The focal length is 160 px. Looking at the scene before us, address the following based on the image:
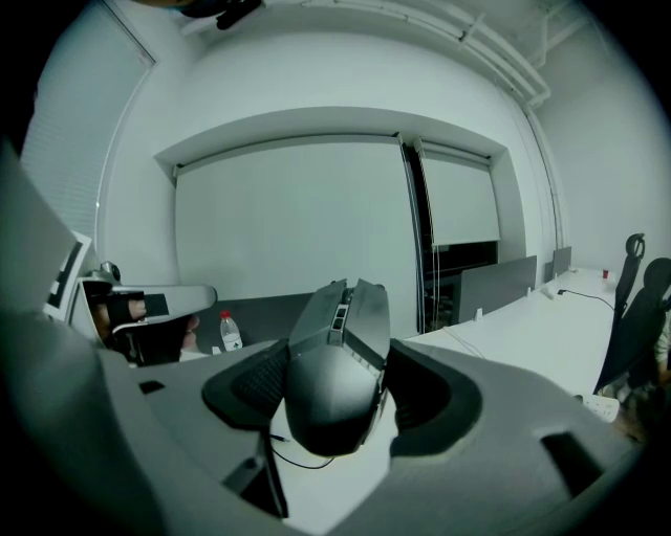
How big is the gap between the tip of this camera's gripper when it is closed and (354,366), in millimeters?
31

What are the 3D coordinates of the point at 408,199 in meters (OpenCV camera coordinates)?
(0.361, -0.325, 0.717)

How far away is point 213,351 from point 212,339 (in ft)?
0.180

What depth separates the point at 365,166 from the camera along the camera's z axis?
0.685 metres

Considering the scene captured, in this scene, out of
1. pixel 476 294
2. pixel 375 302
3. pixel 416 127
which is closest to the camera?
pixel 375 302

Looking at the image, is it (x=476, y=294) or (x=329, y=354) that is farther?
(x=476, y=294)

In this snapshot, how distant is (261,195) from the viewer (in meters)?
0.652

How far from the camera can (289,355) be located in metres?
0.094

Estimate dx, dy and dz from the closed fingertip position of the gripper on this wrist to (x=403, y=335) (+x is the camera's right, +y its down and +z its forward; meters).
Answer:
(0.367, 0.331, 0.664)

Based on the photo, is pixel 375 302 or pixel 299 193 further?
pixel 299 193

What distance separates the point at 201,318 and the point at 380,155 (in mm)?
1084

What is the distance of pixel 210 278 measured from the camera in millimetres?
658

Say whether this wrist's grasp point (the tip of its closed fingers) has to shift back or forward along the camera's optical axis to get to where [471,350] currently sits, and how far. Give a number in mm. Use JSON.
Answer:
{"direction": "forward", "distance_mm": 305}

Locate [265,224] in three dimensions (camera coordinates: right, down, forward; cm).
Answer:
(-31.7, -18.0, 66.6)

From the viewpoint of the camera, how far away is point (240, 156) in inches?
24.56

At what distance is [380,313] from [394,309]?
2.378 feet

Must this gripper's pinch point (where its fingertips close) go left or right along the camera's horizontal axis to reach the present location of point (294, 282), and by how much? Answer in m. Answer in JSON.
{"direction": "left", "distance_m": 0.183}

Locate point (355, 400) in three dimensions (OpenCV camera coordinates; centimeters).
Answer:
(1.1, 7.8, 7.3)

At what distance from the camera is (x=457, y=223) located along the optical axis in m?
0.806

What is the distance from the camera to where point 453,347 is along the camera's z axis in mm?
458

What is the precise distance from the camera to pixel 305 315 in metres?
0.108

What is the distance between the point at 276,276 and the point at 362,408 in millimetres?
680

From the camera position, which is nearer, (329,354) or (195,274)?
(329,354)

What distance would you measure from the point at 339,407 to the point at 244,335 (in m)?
0.592

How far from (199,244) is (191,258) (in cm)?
9.0

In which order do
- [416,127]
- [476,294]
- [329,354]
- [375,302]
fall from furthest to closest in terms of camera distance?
[416,127]
[476,294]
[375,302]
[329,354]

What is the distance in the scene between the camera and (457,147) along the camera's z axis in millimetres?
738
